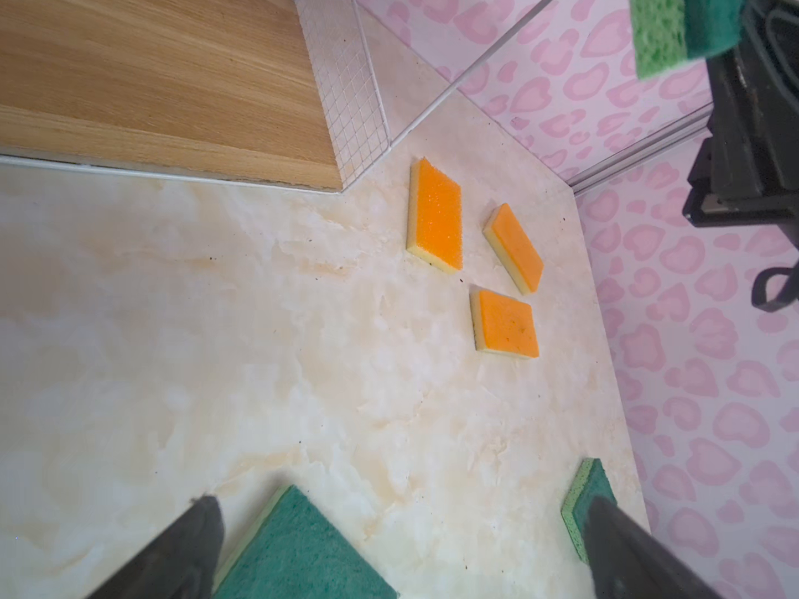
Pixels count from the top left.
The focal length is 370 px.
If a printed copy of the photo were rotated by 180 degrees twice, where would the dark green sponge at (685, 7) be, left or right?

Right.

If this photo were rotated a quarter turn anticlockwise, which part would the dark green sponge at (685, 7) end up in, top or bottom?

Top.

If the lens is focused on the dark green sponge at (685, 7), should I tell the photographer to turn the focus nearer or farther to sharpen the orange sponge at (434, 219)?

Farther.

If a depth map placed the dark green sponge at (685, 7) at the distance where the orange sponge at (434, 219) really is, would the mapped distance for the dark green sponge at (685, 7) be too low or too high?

Too high.

